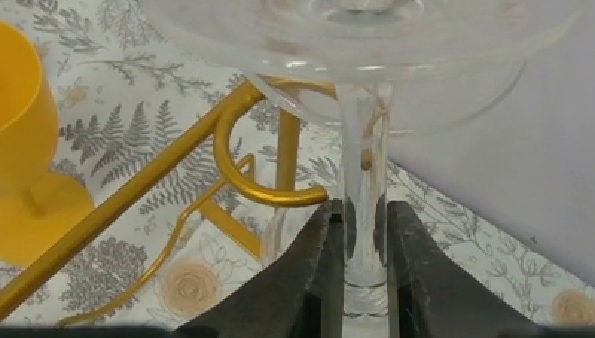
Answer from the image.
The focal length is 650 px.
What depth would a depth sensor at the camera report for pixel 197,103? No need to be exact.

55 cm.

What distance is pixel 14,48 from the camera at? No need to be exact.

38 cm.

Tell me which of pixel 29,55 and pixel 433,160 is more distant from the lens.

Pixel 433,160.

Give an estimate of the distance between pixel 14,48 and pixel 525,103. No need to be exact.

31 cm.

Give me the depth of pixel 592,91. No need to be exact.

37 cm.

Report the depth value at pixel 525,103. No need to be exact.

41 cm.

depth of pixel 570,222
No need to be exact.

47 cm.

